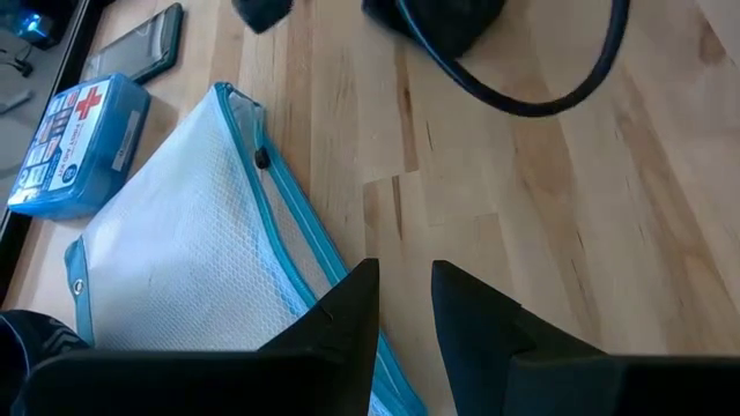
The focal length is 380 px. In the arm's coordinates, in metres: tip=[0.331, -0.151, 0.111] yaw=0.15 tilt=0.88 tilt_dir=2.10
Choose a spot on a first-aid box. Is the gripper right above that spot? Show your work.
First-aid box: pixel (71, 146)
Where the gripper would land: (479, 330)
Gap right in the picture ~ -0.391 m
Gap up in the picture ~ 0.203 m
Picture right, in the arm's axes = (cos(yaw), sin(yaw)) = (cos(0.15), sin(0.15)) = (0.989, 0.149)
Picture up, in the arm's axes = (-sin(yaw), cos(yaw)) = (-0.149, 0.989)
Move = gap right * picture right + gap up * picture up = -0.391 * (0.989, 0.149) + 0.203 * (-0.149, 0.989) = (-0.417, 0.143) m
New position = tip + move = (0.331, -0.151) + (-0.417, 0.143) = (-0.086, -0.008) m
Distance to move = sqrt((-0.417)**2 + 0.143**2) = 0.441 m
Lined up (within 0.02 m)? 0.441 >= 0.02, so no
